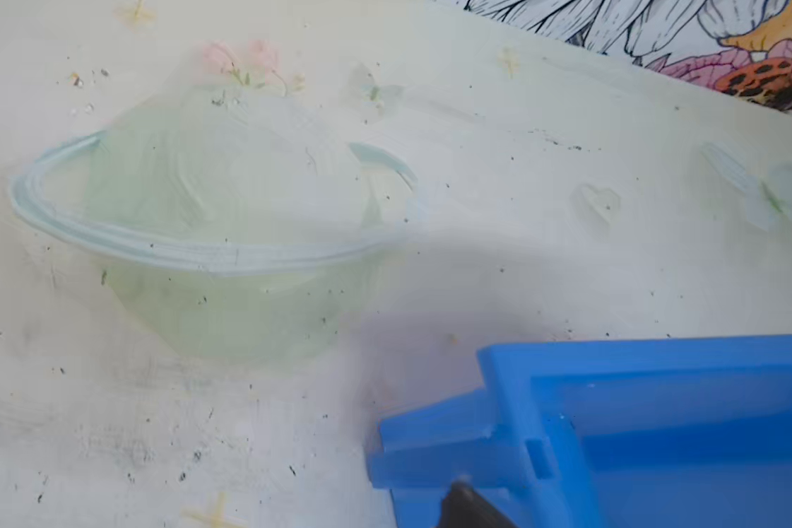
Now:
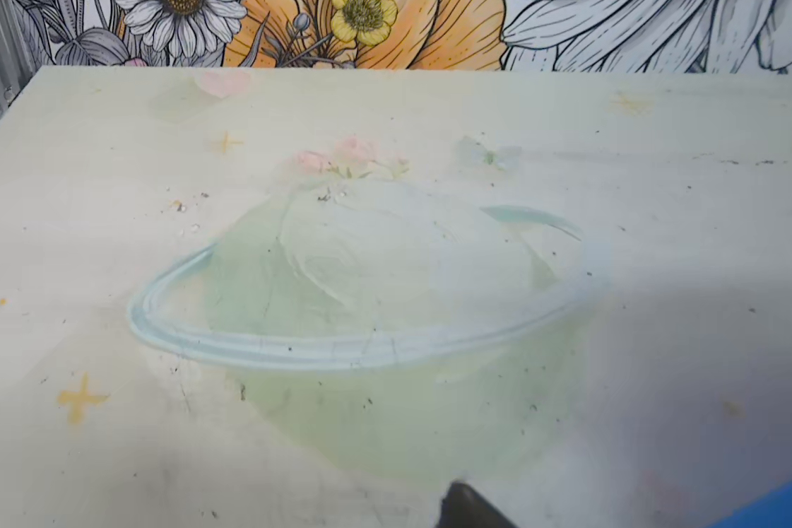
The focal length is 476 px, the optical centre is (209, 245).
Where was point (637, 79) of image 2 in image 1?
[525, 39]
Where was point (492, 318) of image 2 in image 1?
[320, 246]
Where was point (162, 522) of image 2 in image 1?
[19, 372]
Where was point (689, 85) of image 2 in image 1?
[561, 57]
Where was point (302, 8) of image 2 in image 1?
out of view
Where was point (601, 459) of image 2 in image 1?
[354, 363]
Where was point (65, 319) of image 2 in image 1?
out of view
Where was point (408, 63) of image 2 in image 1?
out of view
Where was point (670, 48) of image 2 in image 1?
[564, 13]
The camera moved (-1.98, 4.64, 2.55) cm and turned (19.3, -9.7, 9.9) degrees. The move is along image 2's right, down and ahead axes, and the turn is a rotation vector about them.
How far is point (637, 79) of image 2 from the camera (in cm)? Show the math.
Same point in image 1: (525, 39)
Lens distortion: small, but non-square pixels can throw off triangulation
Depth ≈ 40.7 cm
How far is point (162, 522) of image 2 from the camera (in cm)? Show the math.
Same point in image 1: (19, 372)
Lens distortion: small, but non-square pixels can throw off triangulation
Depth ≈ 19.2 cm
